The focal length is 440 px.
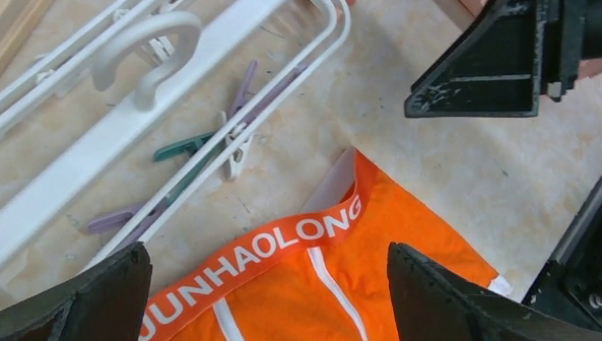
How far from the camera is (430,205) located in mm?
401

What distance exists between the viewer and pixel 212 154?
30.4 centimetres

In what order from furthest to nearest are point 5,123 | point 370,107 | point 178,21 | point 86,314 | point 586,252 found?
point 586,252
point 370,107
point 5,123
point 178,21
point 86,314

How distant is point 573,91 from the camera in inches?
20.06

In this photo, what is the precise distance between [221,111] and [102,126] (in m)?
0.095

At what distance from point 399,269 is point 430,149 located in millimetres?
299

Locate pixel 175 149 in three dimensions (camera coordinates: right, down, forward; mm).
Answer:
(-92, -15, 315)

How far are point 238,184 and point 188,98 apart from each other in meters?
0.079

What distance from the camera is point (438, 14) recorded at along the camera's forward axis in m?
0.470

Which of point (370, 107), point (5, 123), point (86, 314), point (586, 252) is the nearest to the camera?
point (86, 314)

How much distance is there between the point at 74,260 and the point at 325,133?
22.1 centimetres

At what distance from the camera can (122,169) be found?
31.4 centimetres

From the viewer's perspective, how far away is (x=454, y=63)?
0.949ft

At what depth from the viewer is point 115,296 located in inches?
4.30

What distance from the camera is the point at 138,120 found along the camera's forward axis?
29.1 cm

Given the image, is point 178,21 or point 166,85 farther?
point 166,85

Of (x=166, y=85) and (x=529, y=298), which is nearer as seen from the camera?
(x=166, y=85)

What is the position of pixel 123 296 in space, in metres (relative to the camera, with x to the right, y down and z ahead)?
(-0.050, 0.035, 0.116)

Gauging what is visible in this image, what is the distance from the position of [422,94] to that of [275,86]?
0.105 metres

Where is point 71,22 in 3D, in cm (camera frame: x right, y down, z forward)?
(-17.7, -11.4, 33.1)

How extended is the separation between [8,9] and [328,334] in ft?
0.989

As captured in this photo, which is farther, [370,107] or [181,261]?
[370,107]

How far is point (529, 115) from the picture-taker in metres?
0.281
